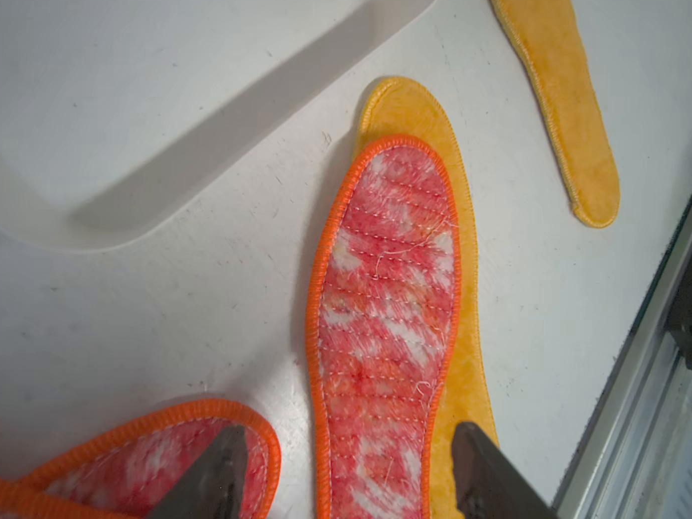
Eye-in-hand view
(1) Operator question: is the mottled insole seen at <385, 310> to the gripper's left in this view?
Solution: no
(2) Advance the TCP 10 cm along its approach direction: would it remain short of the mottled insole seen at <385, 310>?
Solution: no
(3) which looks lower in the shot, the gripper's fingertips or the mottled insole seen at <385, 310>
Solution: the gripper's fingertips
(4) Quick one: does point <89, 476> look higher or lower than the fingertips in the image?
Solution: lower
